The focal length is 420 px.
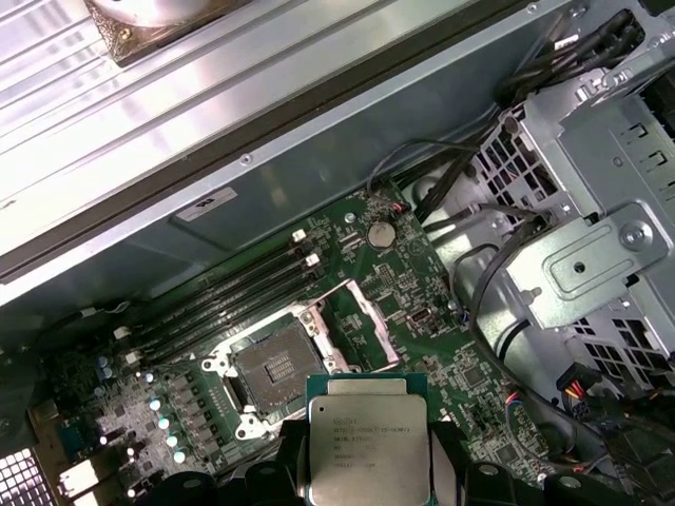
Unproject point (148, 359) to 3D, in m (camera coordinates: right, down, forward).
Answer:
(-0.140, 0.075, 0.309)

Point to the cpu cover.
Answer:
(364, 313)

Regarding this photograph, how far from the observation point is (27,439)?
274 mm

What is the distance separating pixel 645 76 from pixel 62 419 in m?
0.424

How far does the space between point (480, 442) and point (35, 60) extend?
0.485m

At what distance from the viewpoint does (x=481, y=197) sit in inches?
13.07

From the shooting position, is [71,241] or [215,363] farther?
[215,363]

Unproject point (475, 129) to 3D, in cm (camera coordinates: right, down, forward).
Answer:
(10.7, -10.0, 31.9)

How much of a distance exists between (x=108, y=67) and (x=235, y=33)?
0.116 meters

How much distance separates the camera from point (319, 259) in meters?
0.309

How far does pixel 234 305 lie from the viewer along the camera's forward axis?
1.034ft

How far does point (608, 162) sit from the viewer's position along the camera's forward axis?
9.26 inches

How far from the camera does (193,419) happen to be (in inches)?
11.91

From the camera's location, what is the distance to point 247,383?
30.7cm

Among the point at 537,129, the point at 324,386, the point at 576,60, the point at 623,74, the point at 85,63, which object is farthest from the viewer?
the point at 85,63

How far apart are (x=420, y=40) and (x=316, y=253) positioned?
17.3 cm

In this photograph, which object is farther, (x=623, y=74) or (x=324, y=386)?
(x=623, y=74)

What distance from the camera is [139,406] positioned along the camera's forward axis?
0.310 metres
